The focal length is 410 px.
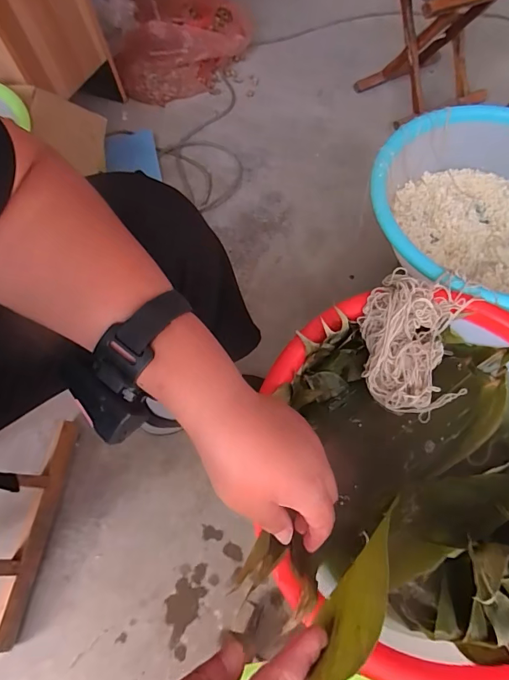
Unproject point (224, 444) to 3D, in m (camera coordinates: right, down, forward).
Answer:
(-0.018, 0.066, 0.280)

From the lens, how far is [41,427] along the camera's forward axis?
0.795m

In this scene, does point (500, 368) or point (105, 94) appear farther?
point (105, 94)

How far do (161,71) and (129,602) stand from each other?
126.7 cm

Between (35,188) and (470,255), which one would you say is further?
(470,255)

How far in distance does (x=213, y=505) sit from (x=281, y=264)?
0.503m

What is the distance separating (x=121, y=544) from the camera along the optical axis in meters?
0.714

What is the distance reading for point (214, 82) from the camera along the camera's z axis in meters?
1.197

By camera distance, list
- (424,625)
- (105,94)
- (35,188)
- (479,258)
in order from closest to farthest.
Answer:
(35,188), (424,625), (479,258), (105,94)

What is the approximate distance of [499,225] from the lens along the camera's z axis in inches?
23.04

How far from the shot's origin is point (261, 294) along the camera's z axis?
905 millimetres

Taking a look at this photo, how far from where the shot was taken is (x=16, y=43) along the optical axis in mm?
787

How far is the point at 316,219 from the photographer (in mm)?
938

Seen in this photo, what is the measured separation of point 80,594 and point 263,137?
1090mm

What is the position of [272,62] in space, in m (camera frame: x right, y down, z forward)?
(0.059, -0.862, 1.172)

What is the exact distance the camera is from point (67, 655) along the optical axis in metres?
0.658

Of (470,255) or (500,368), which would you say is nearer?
(500,368)

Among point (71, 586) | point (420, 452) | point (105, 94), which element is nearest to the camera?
point (420, 452)

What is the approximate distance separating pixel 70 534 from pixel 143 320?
0.583 m

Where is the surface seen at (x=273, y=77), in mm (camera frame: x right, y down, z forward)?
(62, -808, 1162)

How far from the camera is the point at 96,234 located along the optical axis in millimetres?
297

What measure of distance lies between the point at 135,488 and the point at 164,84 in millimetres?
1063

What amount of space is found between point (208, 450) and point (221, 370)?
0.173ft
